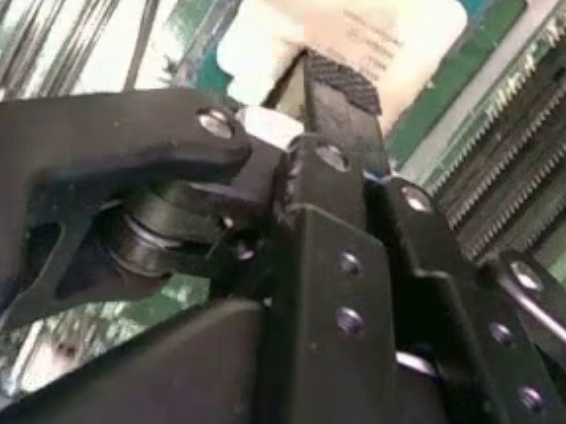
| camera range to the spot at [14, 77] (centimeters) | 17.4 |
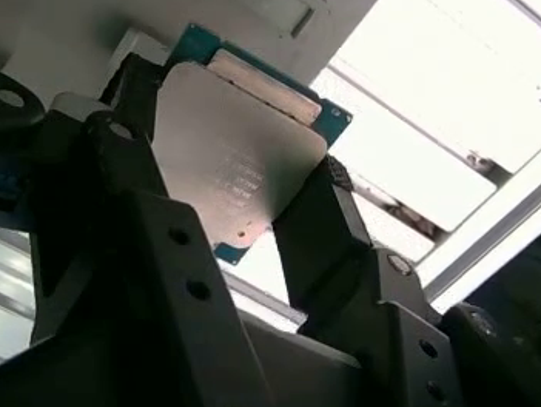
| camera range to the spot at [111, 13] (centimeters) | 22.6 |
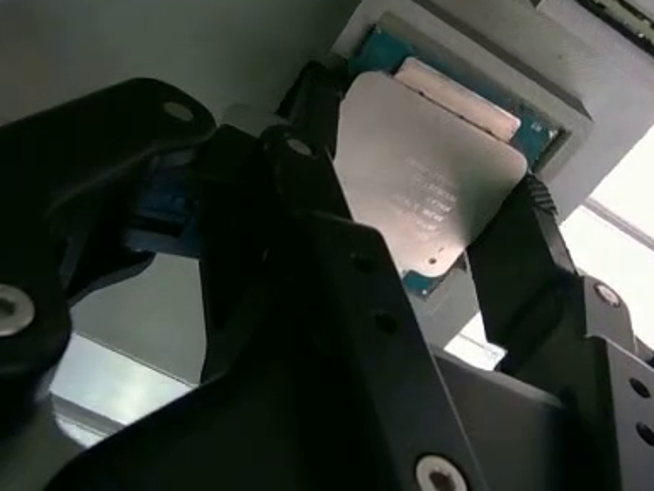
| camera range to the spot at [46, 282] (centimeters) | 7.2 |
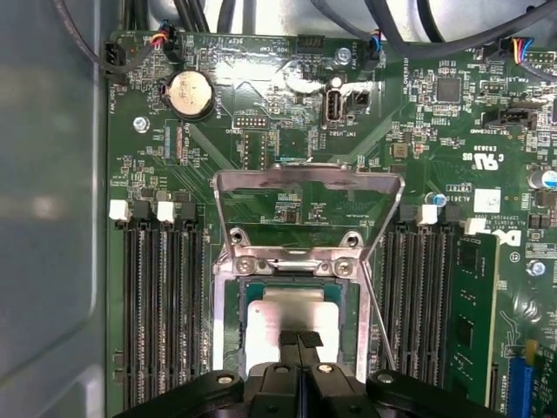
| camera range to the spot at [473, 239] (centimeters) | 15.1 |
